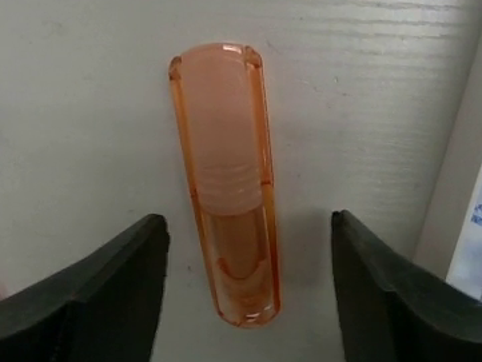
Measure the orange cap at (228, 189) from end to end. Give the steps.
Physical span ≈ 8.5 cm
Opposite edges: (212, 45), (244, 326)
Apparent span = √((244 − 212)² + (326 − 45)²) = 283 px
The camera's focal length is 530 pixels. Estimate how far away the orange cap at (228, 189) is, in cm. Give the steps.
Distance = focal length × physical span ÷ apparent span = 530 × 8.5 ÷ 283 = 15.9 cm
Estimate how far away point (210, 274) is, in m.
0.162
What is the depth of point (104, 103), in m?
0.167
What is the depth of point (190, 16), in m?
0.162
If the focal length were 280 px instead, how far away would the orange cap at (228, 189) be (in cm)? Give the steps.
Distance = focal length × physical span ÷ apparent span = 280 × 8.5 ÷ 283 = 8.4 cm
